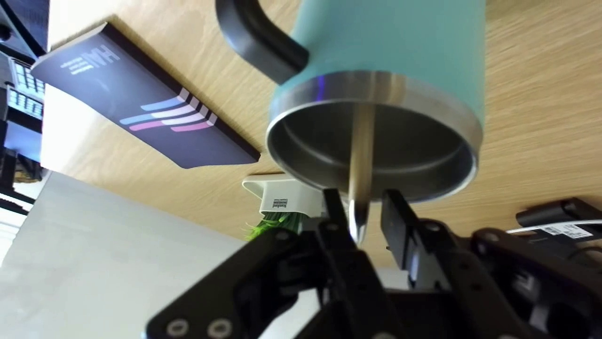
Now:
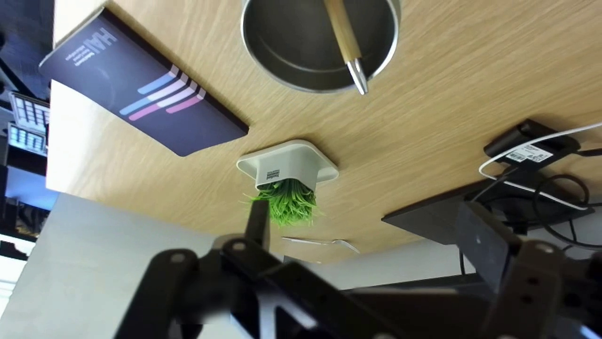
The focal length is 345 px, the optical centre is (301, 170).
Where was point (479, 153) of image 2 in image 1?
[508, 215]
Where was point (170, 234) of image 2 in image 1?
[165, 221]
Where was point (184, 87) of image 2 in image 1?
[193, 112]
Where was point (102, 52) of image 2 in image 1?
[102, 67]
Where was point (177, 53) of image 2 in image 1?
[188, 78]
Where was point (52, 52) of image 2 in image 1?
[45, 57]
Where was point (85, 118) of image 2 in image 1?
[82, 117]
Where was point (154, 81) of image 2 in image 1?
[160, 102]
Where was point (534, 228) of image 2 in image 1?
hidden
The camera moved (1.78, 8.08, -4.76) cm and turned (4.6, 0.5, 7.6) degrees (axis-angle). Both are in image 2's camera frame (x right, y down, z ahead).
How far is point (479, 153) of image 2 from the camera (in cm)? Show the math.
In image 1: (508, 215)
Lens distortion: small
Without the rotation = (508, 215) rotated by (-4.6, -0.5, -7.6) degrees = (512, 215)
Shift in y = 215 - 153 = 62 px
Pixels from centre = 215 - 170 = 45 px
Depth = (focal length × move down - pixels from centre × move ahead) / shift = (345 × 8.08 - 45 × (-4.76)) / 62 = (2787.6 - (-214.2)) / 62 = 3001.8 / 62 = 48.4 cm
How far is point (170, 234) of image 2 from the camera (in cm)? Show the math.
In image 1: (165, 221)
Lens distortion: small
Without the rotation = (165, 221) rotated by (-4.6, -0.5, -7.6) degrees = (169, 268)
Shift in y = 268 - 234 = 34 px
Pixels from centre = 268 - 170 = 98 px
Depth = (focal length × move down - pixels from centre × move ahead) / shift = (345 × 8.08 - 98 × (-4.76)) / 34 = (2787.6 - (-466.48)) / 34 = 3254.08 / 34 = 95.7 cm
